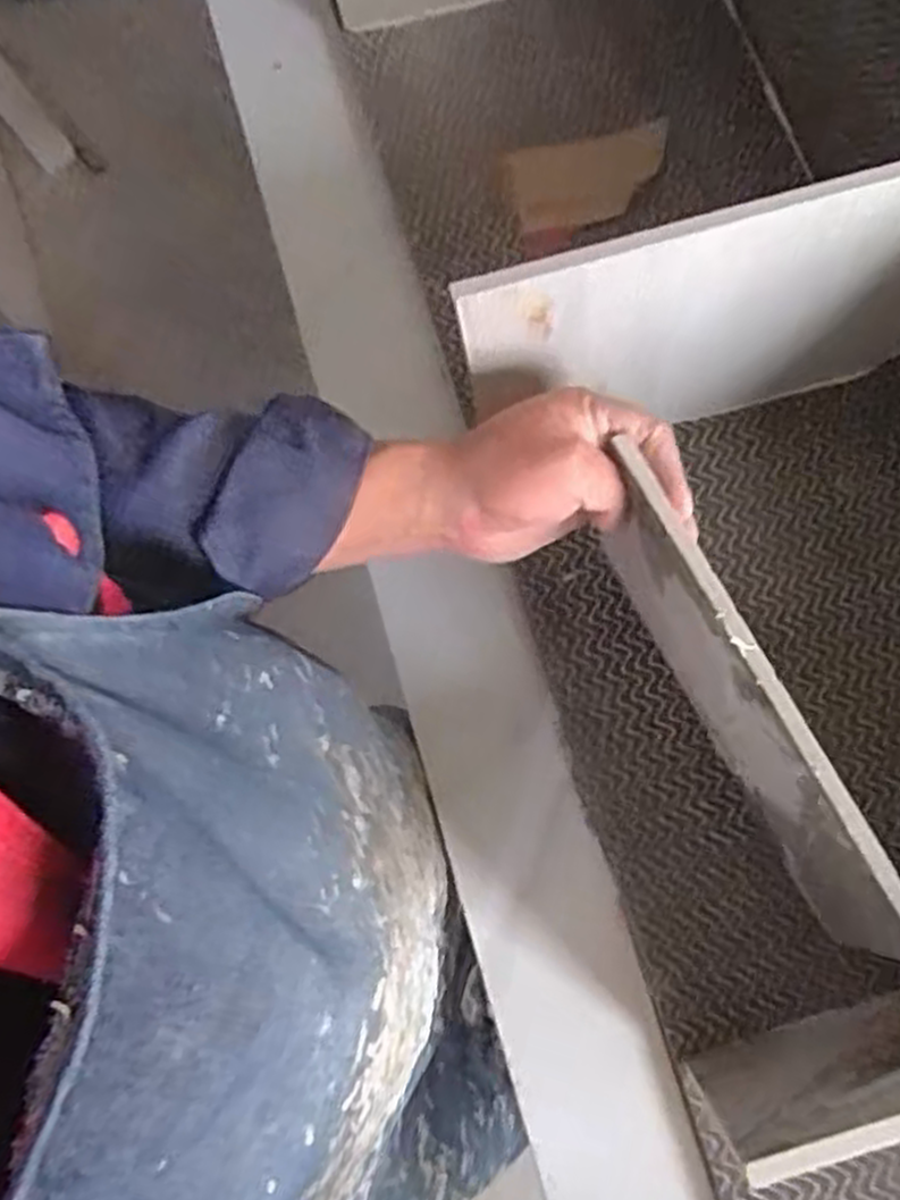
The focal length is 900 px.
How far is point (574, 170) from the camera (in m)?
0.65
